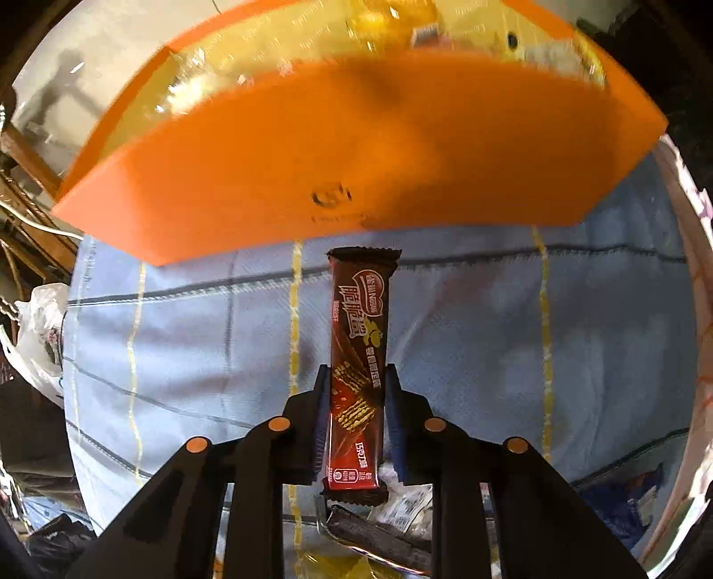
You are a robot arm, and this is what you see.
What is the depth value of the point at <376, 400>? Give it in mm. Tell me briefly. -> 109 millimeters, roughly.
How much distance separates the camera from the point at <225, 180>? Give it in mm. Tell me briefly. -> The camera is 109 millimeters from the point at <225, 180>.
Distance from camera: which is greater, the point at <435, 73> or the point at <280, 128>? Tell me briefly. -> I think the point at <280, 128>.
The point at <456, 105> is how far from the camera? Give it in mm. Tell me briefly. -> Depth: 76 millimeters.
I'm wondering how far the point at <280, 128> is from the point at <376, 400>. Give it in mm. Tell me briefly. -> approx 115 millimeters
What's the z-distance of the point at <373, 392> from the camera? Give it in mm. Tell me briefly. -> It's 109 millimeters away.
